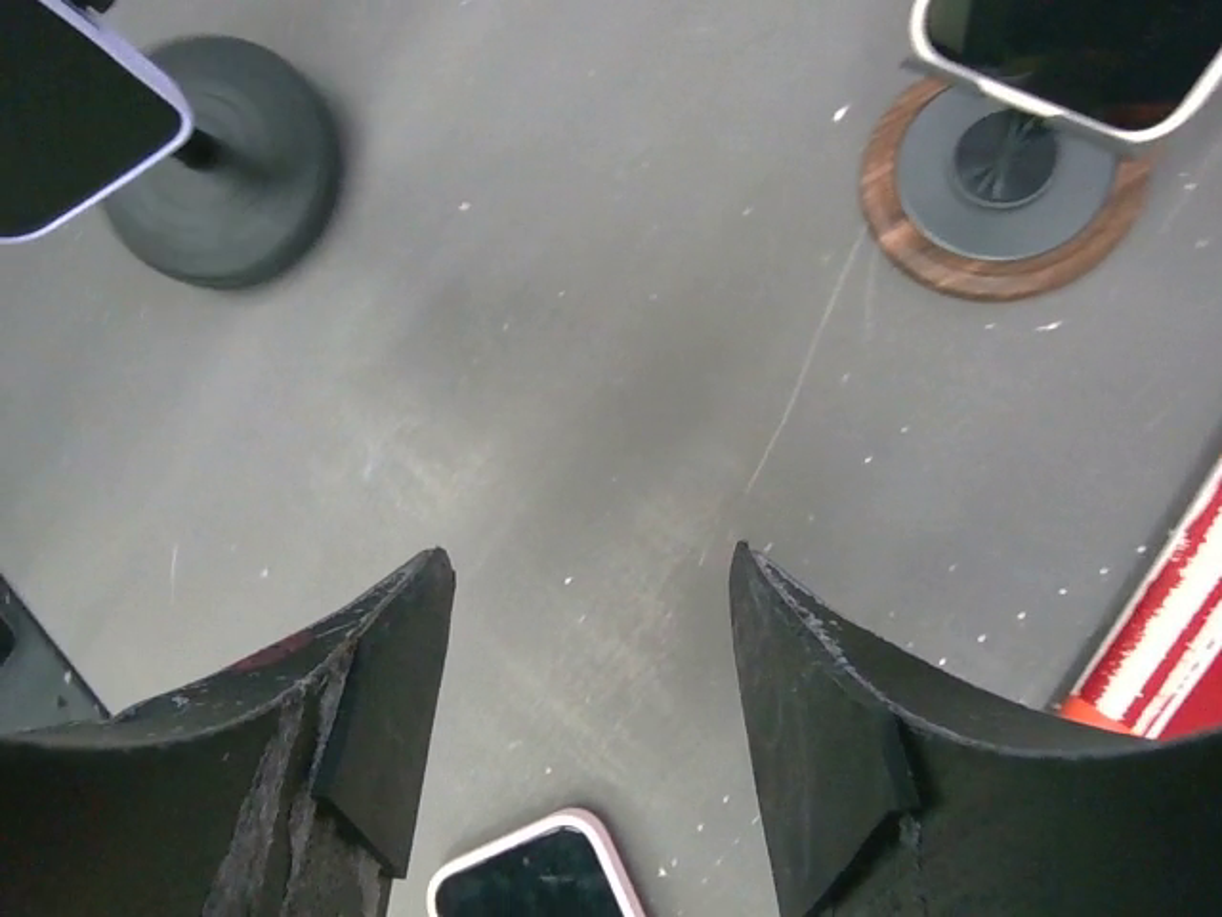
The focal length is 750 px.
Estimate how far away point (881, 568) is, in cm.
26.5
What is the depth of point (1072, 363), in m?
0.257
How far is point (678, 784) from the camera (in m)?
0.274
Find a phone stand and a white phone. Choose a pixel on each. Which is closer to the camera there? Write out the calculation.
Phone stand: at (231, 211), depth ≈ 34.8 cm
White phone: at (558, 868), depth ≈ 27.0 cm
Depths: 27.0 < 34.8
Answer: white phone
